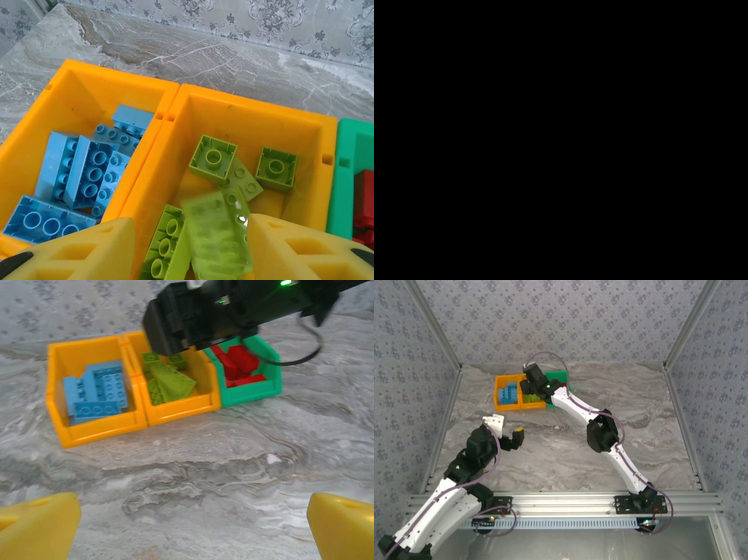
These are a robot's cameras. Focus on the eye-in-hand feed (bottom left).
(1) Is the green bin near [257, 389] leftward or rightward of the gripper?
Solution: Right.
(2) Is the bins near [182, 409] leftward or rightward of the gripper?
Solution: Left.
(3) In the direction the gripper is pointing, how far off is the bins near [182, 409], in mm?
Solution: 257 millimetres.
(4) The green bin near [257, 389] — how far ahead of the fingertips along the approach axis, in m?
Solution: 0.306 metres.
